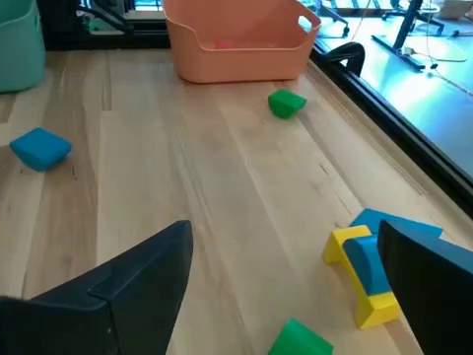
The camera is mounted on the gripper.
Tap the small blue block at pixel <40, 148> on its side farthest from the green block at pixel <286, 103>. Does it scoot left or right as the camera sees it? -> right
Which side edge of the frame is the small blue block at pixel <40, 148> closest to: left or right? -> left
